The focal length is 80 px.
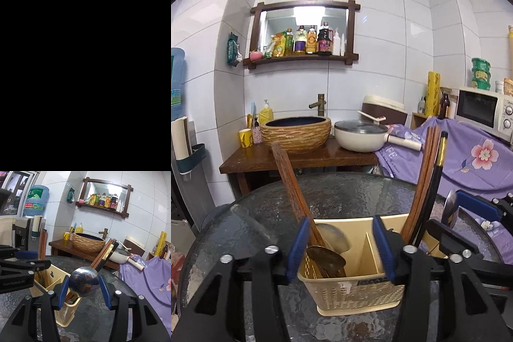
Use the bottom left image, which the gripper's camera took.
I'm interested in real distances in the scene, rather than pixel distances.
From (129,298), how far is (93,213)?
3.870 ft

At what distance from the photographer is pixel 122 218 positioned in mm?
947

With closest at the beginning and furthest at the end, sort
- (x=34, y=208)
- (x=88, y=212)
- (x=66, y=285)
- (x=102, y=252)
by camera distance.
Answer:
(x=66, y=285) < (x=102, y=252) < (x=34, y=208) < (x=88, y=212)

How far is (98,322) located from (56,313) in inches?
6.23

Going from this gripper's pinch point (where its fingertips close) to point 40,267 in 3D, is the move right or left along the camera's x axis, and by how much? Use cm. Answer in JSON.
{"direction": "left", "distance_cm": 7.2}

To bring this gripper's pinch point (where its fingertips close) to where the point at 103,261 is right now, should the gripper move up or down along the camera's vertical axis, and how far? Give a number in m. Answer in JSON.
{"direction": "up", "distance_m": 0.026}

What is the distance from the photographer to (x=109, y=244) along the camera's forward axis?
155mm

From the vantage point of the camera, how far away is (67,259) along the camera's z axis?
59.0cm

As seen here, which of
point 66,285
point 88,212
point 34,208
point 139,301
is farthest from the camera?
point 88,212

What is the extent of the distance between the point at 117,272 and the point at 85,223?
0.807m

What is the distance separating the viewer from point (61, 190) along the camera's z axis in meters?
0.678

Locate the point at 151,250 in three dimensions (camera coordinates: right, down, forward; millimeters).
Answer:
(997, -94, 928)

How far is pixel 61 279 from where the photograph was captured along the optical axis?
0.191m

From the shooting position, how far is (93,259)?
739 mm

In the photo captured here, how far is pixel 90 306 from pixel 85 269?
22.8 cm

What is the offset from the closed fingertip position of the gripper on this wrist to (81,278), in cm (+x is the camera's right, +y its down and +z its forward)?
(-0.5, -0.5, -1.6)

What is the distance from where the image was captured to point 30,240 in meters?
0.738

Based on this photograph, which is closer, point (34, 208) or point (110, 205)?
point (34, 208)

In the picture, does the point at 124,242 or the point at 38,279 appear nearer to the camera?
the point at 38,279

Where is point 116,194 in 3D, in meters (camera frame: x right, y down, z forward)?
(0.418, -0.820, 0.782)

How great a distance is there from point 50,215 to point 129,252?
988 millimetres

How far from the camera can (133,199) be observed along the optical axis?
2.610ft

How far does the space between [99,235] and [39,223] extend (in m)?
0.798

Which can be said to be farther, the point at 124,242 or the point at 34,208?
the point at 124,242

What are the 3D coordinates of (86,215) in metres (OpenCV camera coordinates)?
(0.014, -0.591, 1.084)

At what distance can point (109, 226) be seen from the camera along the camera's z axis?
103.6 cm

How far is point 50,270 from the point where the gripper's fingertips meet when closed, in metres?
0.117
